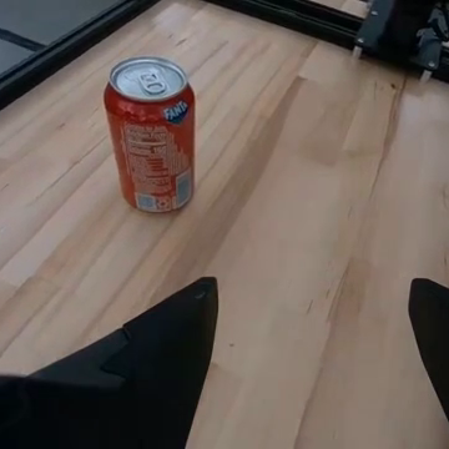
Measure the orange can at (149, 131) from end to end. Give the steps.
True size ≈ 12.5 cm
Endpoints: (149, 56), (149, 211)
Size in pixels = 211 - 56 = 155 px
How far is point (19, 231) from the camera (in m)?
0.331
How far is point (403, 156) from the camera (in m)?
0.476
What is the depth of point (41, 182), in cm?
36.5
